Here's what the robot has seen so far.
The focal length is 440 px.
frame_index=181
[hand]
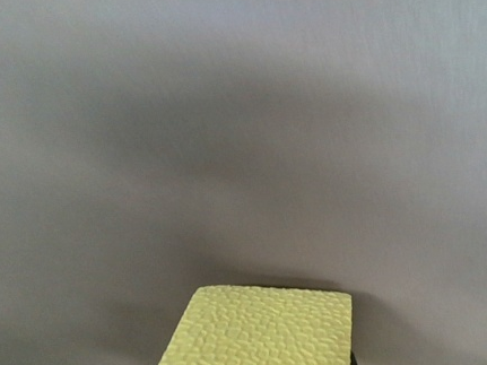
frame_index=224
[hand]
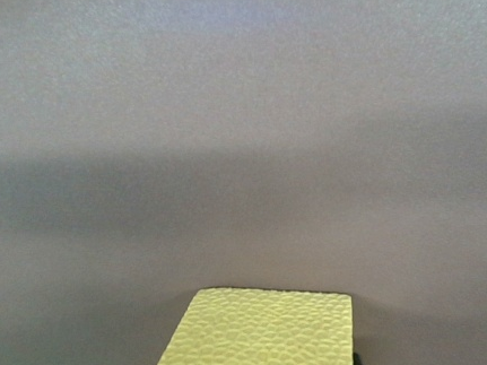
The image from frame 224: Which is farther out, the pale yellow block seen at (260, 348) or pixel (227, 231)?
pixel (227, 231)
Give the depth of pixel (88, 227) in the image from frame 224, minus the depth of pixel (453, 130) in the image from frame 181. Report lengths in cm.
2.8 cm
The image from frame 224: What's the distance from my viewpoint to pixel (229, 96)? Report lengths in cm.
15.1 cm
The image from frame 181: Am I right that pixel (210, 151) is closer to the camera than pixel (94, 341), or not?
yes
